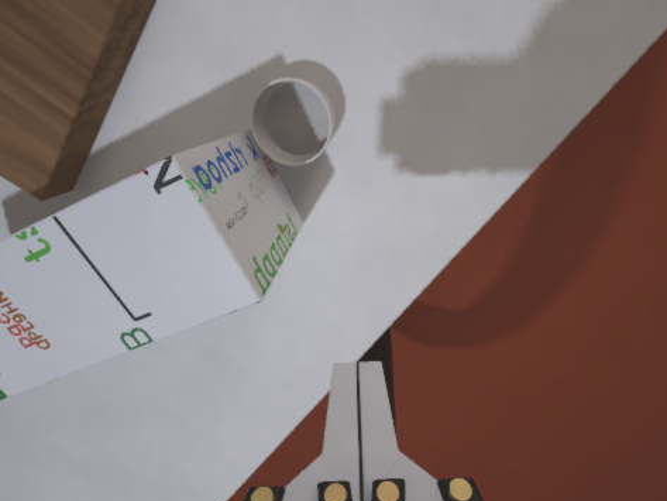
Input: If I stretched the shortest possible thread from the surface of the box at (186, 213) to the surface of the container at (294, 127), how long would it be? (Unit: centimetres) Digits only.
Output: 0.4
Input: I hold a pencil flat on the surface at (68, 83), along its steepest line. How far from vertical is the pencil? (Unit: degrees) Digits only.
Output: 90
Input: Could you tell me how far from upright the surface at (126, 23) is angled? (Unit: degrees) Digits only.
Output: 0
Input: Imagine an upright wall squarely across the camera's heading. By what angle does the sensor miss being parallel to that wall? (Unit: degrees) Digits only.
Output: 67
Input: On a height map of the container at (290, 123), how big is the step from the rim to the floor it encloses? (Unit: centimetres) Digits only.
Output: 2.1
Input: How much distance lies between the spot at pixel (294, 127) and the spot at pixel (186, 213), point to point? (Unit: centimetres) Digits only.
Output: 10.0
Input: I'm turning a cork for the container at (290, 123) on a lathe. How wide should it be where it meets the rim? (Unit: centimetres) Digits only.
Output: 3.9
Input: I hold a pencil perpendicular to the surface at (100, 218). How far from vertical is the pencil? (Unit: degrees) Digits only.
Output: 0
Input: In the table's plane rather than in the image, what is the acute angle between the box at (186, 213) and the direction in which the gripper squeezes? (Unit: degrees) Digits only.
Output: 22
